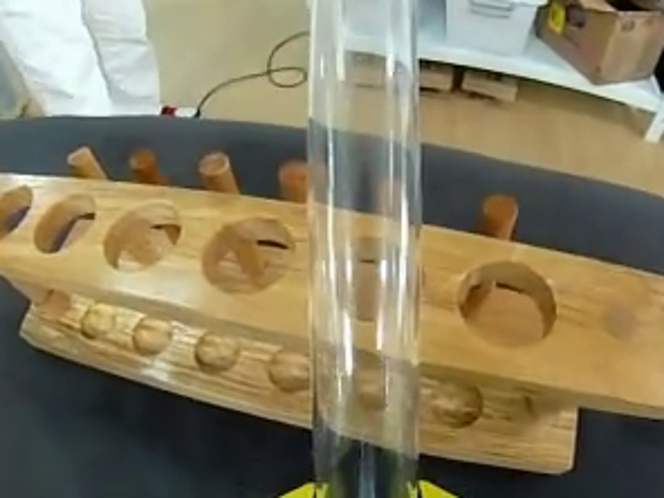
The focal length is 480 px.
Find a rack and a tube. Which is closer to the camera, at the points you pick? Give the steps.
Rack: pixel (548, 68), depth: about 123.5 cm
Tube: pixel (362, 135), depth: about 8.3 cm
Depths: 8.3 < 123.5
Closer to the camera: tube
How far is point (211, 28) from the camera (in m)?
1.70
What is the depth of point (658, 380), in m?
0.09
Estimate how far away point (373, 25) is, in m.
0.08
